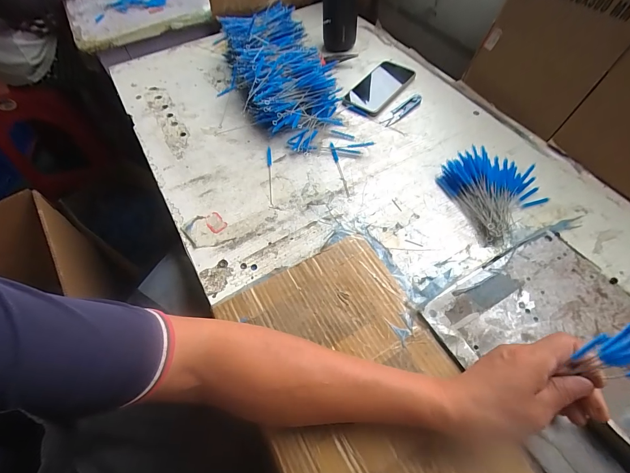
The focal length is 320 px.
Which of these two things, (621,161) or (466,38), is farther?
(466,38)

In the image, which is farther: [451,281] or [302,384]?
[451,281]

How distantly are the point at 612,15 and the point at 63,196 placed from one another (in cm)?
162.6

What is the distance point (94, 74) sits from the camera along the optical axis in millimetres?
1074

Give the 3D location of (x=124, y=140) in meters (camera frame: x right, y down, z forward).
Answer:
(-0.764, -0.386, 1.273)

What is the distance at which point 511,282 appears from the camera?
1.320ft

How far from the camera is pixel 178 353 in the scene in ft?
0.944

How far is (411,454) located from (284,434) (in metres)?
0.125

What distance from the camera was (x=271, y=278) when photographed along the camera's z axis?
1.382 feet

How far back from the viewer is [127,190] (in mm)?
1163

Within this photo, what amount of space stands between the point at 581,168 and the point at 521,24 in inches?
11.16

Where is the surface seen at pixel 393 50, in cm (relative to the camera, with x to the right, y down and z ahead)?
(18.4, -43.5, 74.4)

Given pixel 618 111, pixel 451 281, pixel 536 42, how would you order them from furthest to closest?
pixel 536 42
pixel 618 111
pixel 451 281

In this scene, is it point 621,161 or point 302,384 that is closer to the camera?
point 302,384

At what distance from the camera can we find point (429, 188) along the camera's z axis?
0.502 metres

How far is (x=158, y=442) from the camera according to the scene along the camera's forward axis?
0.393 meters

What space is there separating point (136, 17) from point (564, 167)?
3.279 feet

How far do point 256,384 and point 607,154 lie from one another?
0.615 meters

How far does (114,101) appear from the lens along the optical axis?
3.905 ft

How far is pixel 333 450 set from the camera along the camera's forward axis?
1.052 ft

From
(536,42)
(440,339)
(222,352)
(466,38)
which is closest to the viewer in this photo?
(222,352)

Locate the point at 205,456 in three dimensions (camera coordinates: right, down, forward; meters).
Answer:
(-0.135, 0.270, 0.397)

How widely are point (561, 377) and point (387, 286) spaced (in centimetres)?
18.7
